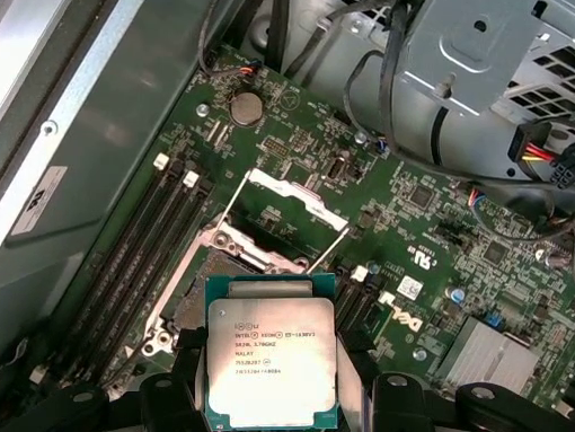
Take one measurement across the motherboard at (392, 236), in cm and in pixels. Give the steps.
Real size ≈ 28.4 cm
Opposite edges: (107, 224), (558, 244)
Size in pixels = √((558 − 107)² + (244 − 224)²) = 451 px
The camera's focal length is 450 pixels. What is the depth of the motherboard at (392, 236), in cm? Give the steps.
Depth = focal length × real size / size in pixels = 450 × 28.4 / 451 = 28.3 cm
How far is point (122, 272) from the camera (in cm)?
27.8
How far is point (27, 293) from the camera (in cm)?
23.4
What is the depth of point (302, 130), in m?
0.281
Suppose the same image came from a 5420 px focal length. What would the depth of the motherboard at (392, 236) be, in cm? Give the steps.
Depth = focal length × real size / size in pixels = 5420 × 28.4 / 451 = 341.3 cm
